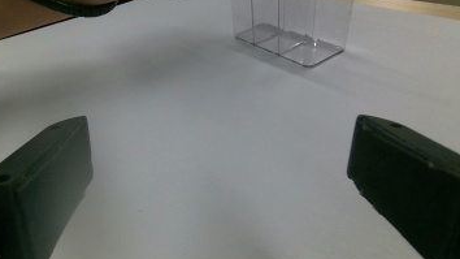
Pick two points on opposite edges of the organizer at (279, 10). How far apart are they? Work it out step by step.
True span ≈ 13.0 cm
Edge pixels: (231, 10), (351, 10)
Span in pixels = 351 - 231 = 120 px
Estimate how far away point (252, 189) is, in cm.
18.1
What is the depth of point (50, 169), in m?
0.067
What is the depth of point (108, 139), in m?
0.245
